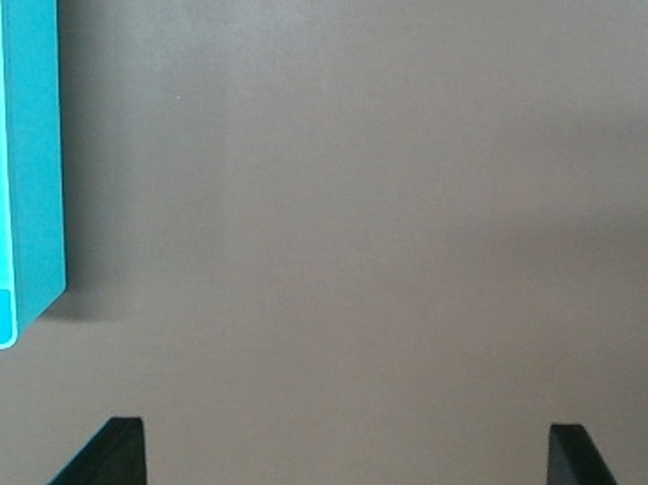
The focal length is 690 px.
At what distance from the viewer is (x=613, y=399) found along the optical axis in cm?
63.7

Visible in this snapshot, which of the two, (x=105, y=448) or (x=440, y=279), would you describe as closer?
(x=105, y=448)

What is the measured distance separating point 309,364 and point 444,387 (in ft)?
0.427

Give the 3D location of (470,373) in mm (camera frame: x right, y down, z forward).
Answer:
(140, 124, 648)

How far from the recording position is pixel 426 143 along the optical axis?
0.595 metres

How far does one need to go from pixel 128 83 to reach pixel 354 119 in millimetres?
203

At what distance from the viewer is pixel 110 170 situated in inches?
25.24

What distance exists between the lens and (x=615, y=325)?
0.617 metres

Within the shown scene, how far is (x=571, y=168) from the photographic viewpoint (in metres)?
0.584

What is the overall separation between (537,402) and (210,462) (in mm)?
329

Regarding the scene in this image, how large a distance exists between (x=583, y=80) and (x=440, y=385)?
0.311m

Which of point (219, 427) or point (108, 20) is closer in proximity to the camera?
point (108, 20)

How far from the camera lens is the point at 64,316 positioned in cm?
68.8

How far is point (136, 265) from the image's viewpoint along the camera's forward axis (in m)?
0.663

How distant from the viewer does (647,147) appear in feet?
1.870

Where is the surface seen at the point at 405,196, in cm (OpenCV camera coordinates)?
(7.4, -4.2, 61.0)

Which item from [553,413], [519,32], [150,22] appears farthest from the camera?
[553,413]

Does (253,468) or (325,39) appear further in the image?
(253,468)

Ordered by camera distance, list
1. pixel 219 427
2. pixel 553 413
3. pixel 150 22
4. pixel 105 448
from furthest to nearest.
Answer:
1. pixel 219 427
2. pixel 553 413
3. pixel 150 22
4. pixel 105 448

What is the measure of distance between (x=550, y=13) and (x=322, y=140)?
22.4 centimetres

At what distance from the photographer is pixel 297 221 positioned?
63.0 cm

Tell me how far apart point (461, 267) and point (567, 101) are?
0.175 metres

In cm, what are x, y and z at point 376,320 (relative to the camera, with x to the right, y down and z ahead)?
(5.1, 7.2, 64.6)
